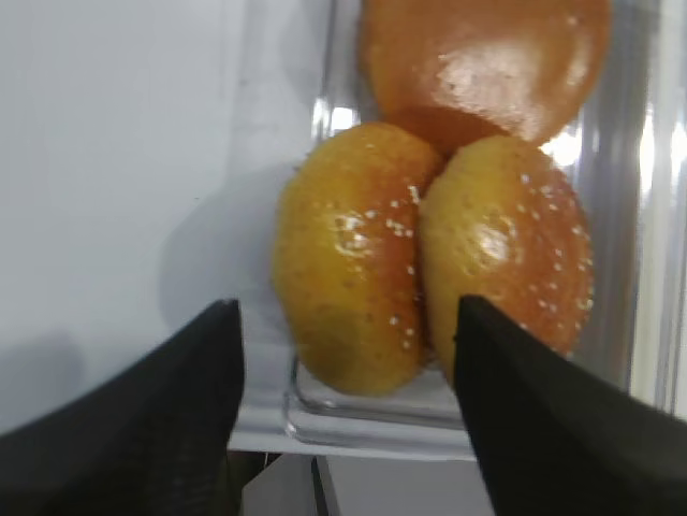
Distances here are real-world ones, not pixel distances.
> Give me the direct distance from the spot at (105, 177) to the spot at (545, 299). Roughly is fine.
Roughly 18 cm.
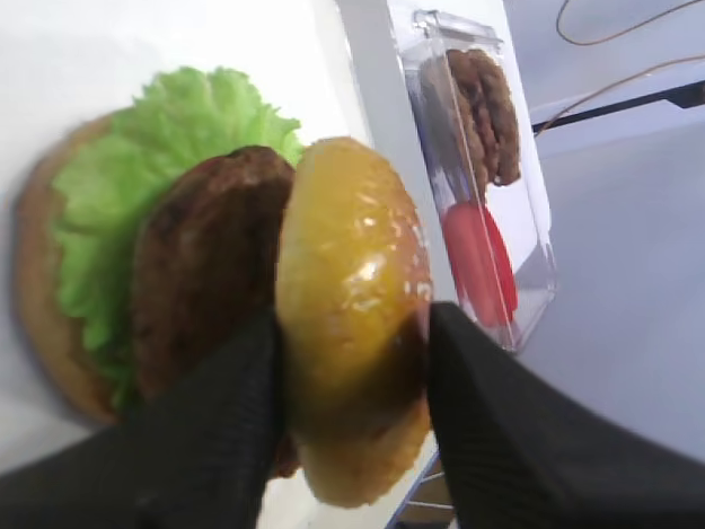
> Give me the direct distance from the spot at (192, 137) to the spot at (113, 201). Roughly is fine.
Roughly 3 cm.
